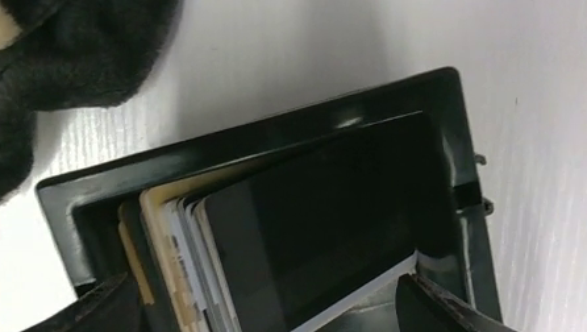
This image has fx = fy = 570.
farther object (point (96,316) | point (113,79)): point (113,79)
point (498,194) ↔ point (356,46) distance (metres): 0.085
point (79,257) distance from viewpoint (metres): 0.162
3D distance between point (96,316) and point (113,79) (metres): 0.118
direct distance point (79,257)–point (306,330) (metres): 0.078
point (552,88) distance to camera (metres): 0.232
